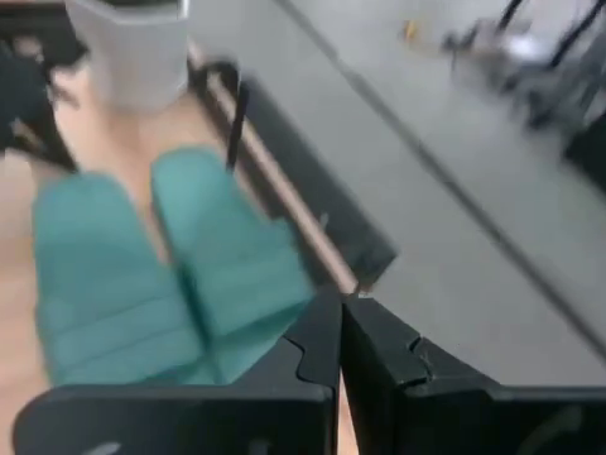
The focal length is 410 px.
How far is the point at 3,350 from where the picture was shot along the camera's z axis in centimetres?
29.9

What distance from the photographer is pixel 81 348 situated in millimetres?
268

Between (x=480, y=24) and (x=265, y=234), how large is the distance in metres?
3.115

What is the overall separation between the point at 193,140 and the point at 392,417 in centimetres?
51.6

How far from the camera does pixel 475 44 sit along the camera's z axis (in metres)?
2.803

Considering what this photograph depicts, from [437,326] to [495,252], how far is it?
533mm

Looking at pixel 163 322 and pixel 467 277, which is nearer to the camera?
pixel 163 322

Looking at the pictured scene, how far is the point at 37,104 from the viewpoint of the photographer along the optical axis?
0.363 metres

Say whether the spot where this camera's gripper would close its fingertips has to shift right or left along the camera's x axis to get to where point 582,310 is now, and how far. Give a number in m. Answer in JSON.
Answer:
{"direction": "right", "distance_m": 1.165}

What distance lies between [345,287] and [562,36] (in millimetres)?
3483

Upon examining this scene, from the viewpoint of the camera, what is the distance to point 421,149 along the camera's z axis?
2.095 m

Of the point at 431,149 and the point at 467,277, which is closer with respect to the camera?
the point at 467,277

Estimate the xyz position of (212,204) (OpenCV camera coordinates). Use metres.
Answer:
(-0.086, -0.022, 0.392)

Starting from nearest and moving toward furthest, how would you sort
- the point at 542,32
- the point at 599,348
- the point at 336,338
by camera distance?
the point at 336,338
the point at 599,348
the point at 542,32

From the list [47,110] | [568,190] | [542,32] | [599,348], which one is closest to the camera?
[47,110]

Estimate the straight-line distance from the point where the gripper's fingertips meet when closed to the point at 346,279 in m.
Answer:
0.343

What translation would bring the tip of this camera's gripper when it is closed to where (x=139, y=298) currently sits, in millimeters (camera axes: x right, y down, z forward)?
(-124, 31, 177)

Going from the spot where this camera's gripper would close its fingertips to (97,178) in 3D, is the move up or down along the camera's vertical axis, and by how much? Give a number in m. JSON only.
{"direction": "up", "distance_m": 0.064}

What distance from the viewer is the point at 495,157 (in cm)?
223.2

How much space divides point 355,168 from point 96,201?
1594 millimetres

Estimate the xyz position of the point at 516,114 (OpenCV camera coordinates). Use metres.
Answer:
(1.337, -0.705, 2.568)

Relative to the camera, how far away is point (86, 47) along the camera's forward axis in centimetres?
38.6

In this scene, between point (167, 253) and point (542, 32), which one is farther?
point (542, 32)

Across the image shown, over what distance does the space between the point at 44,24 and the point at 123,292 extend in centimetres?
50.8

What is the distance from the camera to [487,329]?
60.37 inches

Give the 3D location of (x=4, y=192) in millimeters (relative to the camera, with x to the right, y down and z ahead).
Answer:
(-312, -36, 422)

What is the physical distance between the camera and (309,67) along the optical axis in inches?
89.79
